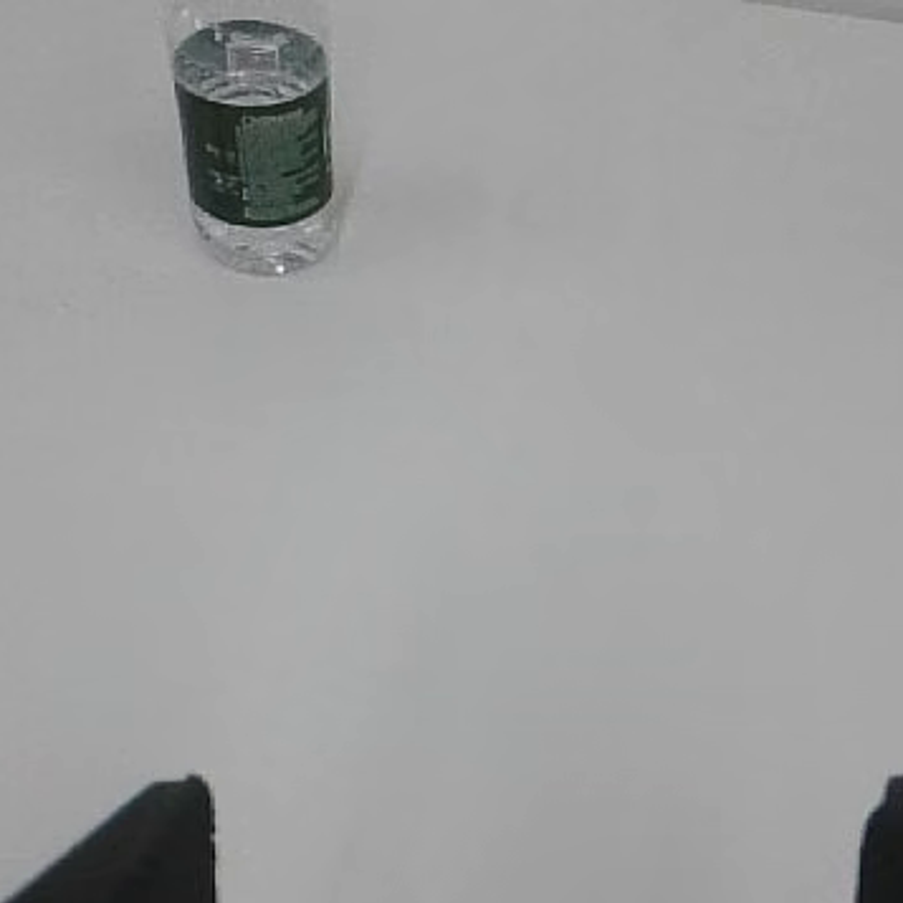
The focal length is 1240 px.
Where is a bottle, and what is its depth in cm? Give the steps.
Position in the image: (249, 56)
Edge pixels: (184, 139), (330, 134)
Size in the image = sqrt((330 - 184)**2 + (139 - 134)**2) = 146 px
Actual size ~ 5.5 cm
Depth = focal length * actual size / size in the image = 1240 * 5.5 / 146 = 46.7 cm
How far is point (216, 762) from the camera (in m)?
0.368
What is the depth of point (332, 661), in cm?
39.6
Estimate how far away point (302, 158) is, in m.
0.482
